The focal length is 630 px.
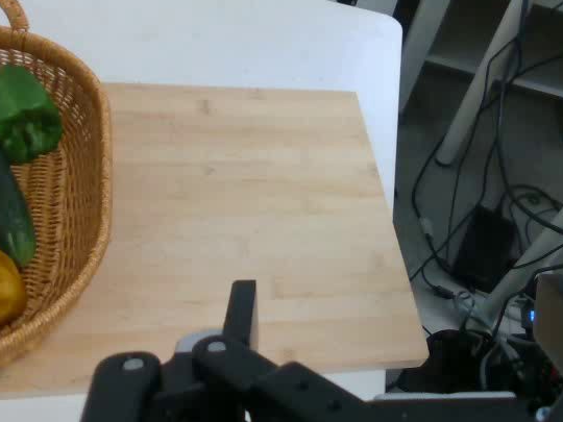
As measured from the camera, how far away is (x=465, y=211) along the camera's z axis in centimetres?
151.2

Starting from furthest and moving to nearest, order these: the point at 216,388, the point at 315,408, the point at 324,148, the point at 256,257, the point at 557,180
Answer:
the point at 557,180 → the point at 324,148 → the point at 256,257 → the point at 216,388 → the point at 315,408

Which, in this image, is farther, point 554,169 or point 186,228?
point 554,169

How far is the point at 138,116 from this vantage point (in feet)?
2.325

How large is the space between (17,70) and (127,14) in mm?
241

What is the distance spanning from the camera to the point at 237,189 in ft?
2.196

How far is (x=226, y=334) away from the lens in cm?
14.3

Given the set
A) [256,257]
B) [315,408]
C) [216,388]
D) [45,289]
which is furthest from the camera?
[256,257]

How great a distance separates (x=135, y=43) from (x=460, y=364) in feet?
2.351

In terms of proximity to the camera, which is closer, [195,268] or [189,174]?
[195,268]

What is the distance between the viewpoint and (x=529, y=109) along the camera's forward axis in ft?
5.974

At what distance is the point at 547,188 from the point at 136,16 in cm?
120.5

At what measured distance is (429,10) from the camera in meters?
1.390

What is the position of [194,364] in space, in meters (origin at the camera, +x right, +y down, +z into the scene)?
(-0.018, 0.032, 0.133)

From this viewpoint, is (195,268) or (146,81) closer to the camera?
(195,268)

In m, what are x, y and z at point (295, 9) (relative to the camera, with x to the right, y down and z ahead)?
(0.020, -0.283, 0.897)

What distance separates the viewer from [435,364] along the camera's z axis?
1065 mm

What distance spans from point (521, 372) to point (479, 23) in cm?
105.2

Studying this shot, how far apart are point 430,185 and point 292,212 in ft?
3.112

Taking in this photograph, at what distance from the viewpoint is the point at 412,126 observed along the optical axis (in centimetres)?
167.2

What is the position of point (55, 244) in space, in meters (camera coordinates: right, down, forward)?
(-0.206, 0.031, 0.582)

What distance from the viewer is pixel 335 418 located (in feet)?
0.338
